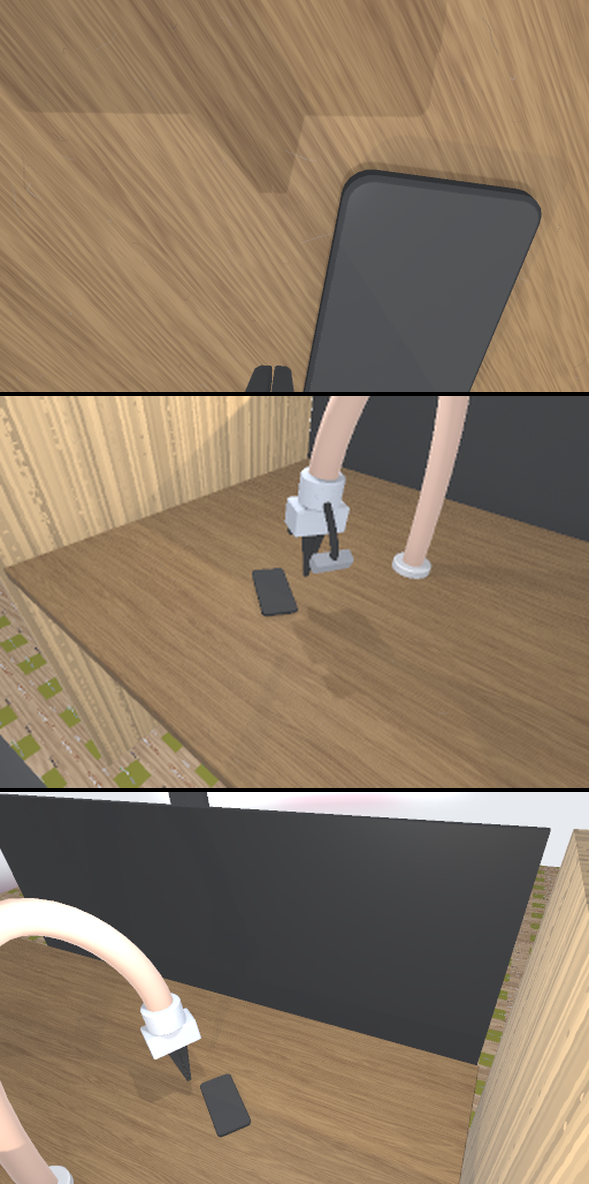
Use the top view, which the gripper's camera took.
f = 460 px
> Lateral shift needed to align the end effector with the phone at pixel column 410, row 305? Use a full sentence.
Relative to the jaws, the side-to-side position of the phone at pixel column 410, row 305 is 4.7 centimetres right.
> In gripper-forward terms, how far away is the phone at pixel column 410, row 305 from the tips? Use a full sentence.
Only counting the approach direction, the phone at pixel column 410, row 305 is forward of the fingertip plane by 6.1 centimetres.
